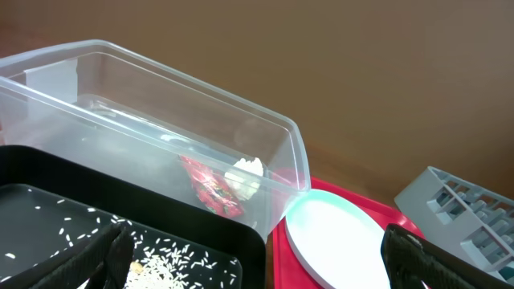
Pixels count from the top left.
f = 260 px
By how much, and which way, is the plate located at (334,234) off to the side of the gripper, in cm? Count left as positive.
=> -11.3
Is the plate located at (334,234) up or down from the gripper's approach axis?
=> down
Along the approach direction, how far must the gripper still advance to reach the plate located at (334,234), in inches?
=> 8.5
